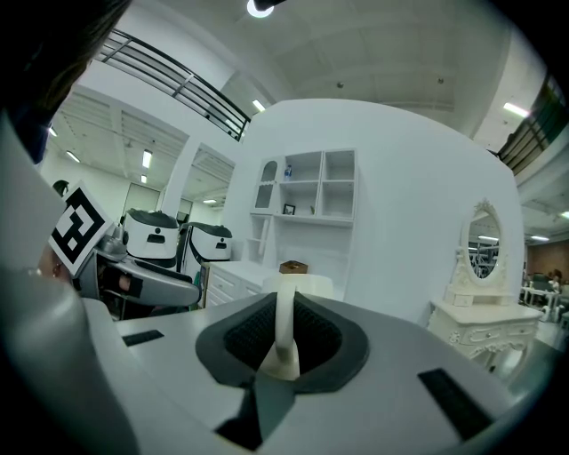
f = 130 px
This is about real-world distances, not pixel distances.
The distance separating the spot at pixel 389,121 and the spot at pixel 283,250 is roughly 1.88 m.
The camera is separated from the spot at pixel 283,250 by 1.41 m.
The spot at pixel 297,195 is at a depth of 1.42 m.
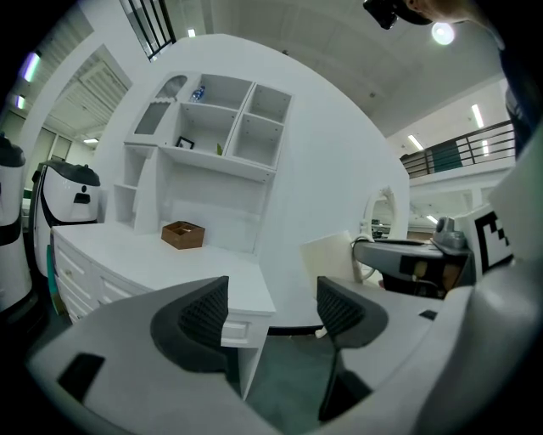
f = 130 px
The distance separating the spot at pixel 201,137 and the spot at pixel 336,283 is roughly 1.10 m.
The camera is separated from the spot at pixel 310,313 by 0.97 m.
The spot at pixel 371,233 is at a depth of 1.03 m.
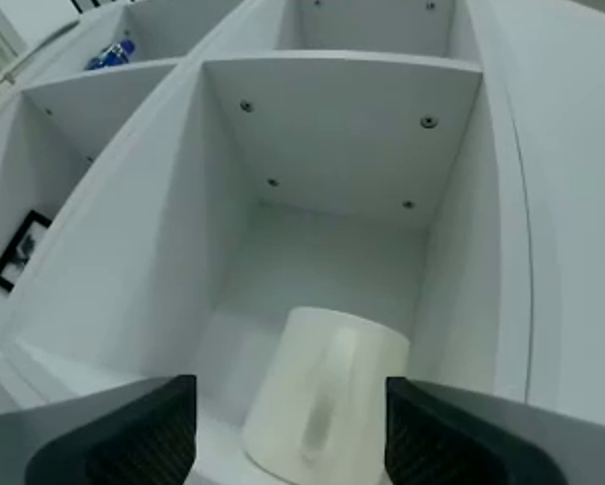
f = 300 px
The distance separating the spot at pixel 243,211 and the spot at pixel 189,103 is roughly 0.18 m.
The camera is separated from the spot at pixel 547,313 by 0.11 m.
The spot at pixel 291,109 is at a depth of 0.29 m.
